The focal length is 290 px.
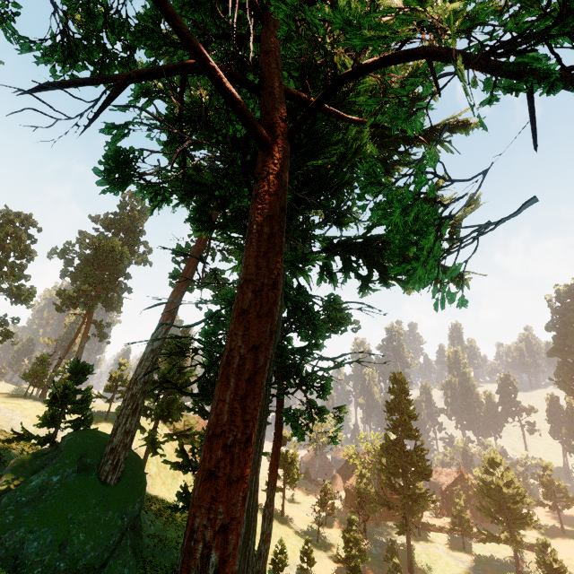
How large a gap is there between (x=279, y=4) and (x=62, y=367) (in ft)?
177

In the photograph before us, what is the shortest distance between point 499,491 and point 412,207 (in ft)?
182

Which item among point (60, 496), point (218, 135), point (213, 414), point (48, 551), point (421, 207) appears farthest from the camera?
point (60, 496)

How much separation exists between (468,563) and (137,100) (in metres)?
59.9

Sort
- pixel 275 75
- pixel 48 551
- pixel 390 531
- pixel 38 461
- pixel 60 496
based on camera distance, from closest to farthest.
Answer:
pixel 275 75
pixel 48 551
pixel 60 496
pixel 38 461
pixel 390 531

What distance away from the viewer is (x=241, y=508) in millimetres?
2379

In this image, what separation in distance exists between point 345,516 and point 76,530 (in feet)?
167

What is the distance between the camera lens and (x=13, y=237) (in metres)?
35.5

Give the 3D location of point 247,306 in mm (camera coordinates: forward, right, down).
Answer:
(2805, -390, 188)

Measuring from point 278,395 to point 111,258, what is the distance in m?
45.7

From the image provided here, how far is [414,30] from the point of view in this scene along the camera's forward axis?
2.84 metres

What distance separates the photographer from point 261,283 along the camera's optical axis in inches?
113

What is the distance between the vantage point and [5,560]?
13.4 meters

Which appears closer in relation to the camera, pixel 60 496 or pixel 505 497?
pixel 60 496

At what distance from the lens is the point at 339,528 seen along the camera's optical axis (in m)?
45.6

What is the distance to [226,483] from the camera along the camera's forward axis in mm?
2354

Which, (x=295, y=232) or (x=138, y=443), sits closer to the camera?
(x=295, y=232)

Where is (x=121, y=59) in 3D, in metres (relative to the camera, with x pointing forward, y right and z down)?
(4.95, -2.85, -3.92)

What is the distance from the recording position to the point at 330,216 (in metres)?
4.16

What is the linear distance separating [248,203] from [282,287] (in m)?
7.68

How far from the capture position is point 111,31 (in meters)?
4.61

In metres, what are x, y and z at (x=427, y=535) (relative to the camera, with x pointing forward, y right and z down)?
(46.31, 22.65, 40.16)

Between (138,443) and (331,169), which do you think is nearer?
(331,169)
